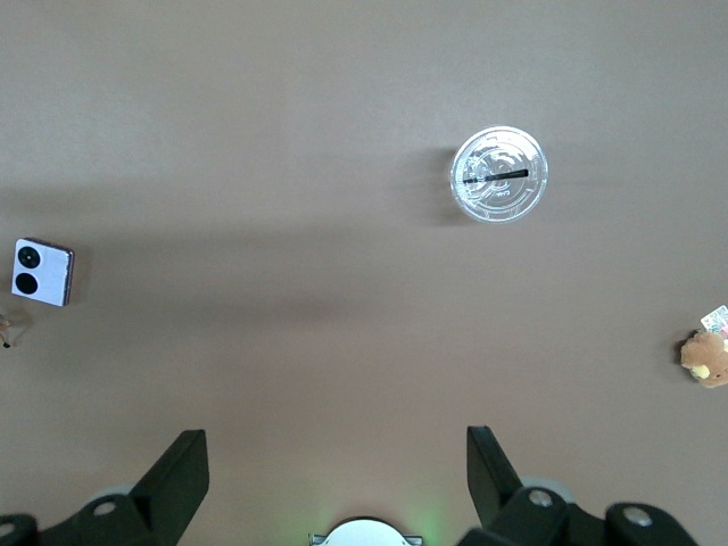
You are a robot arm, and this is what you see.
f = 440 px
the phone real width	8.3 cm.
